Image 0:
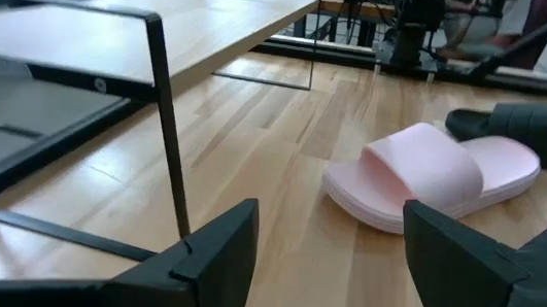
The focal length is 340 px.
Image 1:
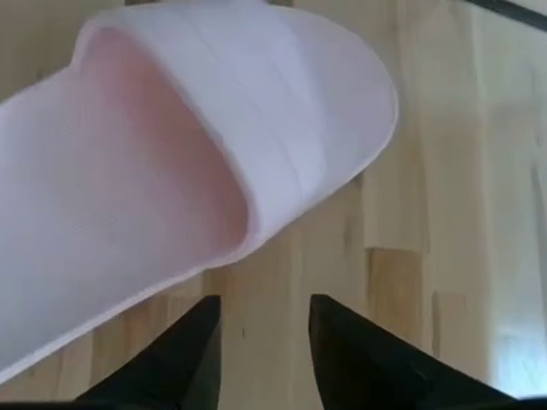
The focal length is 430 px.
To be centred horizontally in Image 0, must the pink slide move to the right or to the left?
Left
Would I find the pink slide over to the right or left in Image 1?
Left
